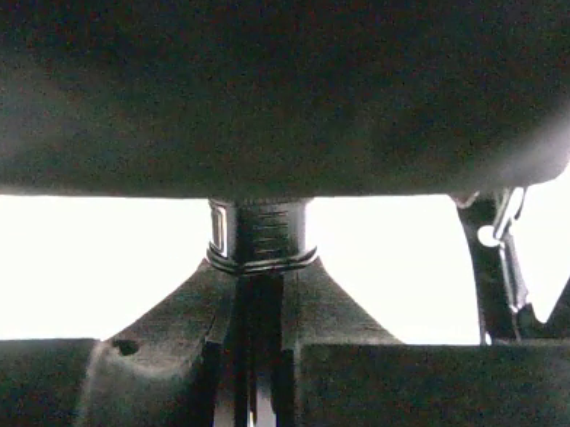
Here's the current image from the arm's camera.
From the viewpoint of this photo, the point at (423, 270) is 386 mm away.
Straight-line distance, the point at (423, 270) to the point at (365, 260): 43 mm.
The point at (77, 240) is at a depth of 334 mm.
Comparing the point at (240, 304) and the point at (365, 260), the more distant object is the point at (365, 260).
The segment joining the point at (240, 304) and the point at (349, 267) has a length of 283 mm.
The point at (349, 267) has a depth from the camera of 374 mm.
The point at (455, 312) sits 399 mm from the camera.
From the viewpoint of this photo, the point at (418, 233) is 378 mm away.
